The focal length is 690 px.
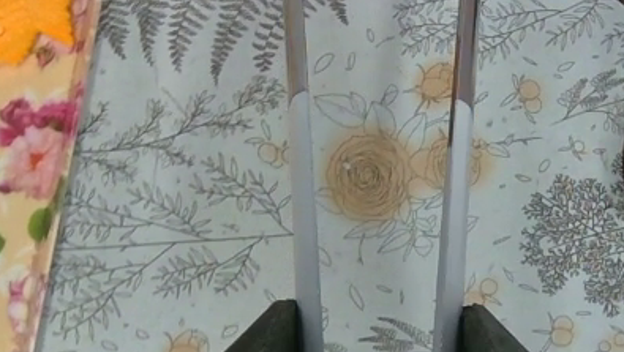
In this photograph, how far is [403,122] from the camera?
1.070 feet

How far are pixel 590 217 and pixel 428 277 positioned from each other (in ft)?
0.28

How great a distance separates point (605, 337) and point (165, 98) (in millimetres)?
239

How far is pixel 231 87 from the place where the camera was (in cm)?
32.7

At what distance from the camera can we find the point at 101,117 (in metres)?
0.33

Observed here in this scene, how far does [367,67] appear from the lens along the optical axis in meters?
0.33

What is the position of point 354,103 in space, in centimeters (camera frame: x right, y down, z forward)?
(2.1, -3.4, 32.7)

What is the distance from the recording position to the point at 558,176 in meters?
0.32

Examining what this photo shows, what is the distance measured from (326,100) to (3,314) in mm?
174

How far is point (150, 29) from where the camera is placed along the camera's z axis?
0.33 metres

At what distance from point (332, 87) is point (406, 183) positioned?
0.06 meters

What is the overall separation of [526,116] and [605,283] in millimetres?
91

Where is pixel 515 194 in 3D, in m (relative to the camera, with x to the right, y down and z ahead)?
(0.099, 0.009, 0.323)

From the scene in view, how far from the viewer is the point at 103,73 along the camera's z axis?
328 mm

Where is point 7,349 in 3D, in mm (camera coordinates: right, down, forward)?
(-135, 78, 313)

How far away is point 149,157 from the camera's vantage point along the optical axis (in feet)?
1.06

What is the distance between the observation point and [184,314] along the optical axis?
317mm
